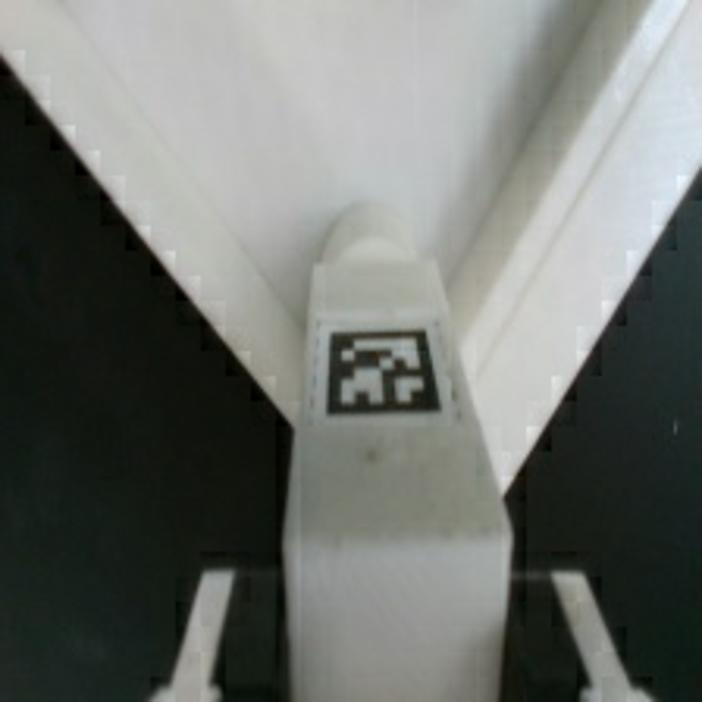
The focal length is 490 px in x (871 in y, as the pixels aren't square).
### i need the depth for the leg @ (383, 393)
8.5 centimetres.

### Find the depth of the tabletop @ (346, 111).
14.6 centimetres.

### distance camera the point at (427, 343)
9.4 centimetres.

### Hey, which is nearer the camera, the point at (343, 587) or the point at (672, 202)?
The point at (343, 587).

